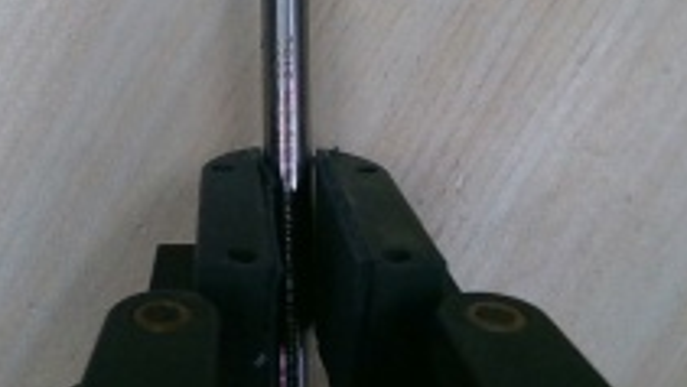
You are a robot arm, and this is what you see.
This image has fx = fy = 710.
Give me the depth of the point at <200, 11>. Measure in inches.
4.6 in
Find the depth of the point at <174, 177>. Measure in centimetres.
11.5 cm
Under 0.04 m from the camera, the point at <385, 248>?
Nope
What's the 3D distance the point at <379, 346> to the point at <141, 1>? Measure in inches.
2.8 in
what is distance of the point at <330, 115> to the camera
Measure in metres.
0.119 m
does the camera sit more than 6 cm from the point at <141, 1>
Yep
